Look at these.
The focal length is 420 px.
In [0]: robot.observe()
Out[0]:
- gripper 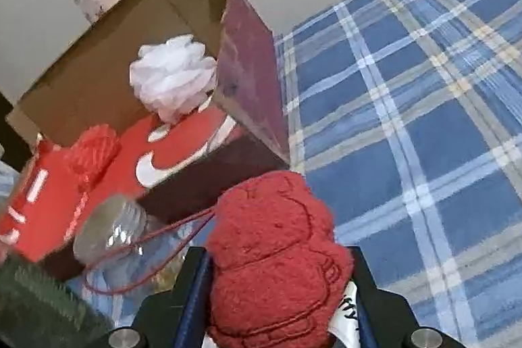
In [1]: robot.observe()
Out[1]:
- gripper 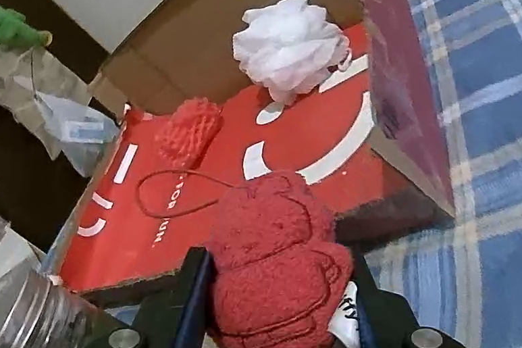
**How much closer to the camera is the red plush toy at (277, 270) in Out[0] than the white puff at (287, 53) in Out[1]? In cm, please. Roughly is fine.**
25 centimetres.

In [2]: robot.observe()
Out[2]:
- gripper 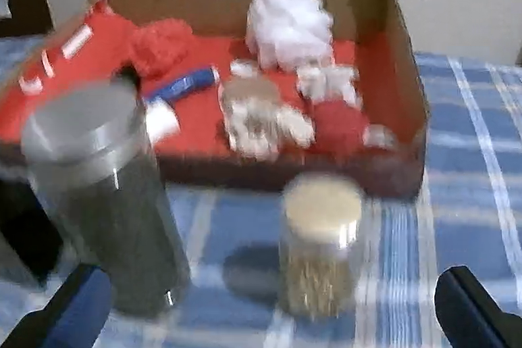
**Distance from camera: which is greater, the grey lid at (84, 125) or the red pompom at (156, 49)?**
The red pompom.

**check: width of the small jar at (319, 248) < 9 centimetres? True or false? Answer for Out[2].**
True.

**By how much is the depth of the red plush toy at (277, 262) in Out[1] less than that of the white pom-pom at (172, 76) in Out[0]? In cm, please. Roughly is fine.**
32 centimetres.

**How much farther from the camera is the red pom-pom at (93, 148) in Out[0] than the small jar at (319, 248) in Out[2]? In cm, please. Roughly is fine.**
28 centimetres.

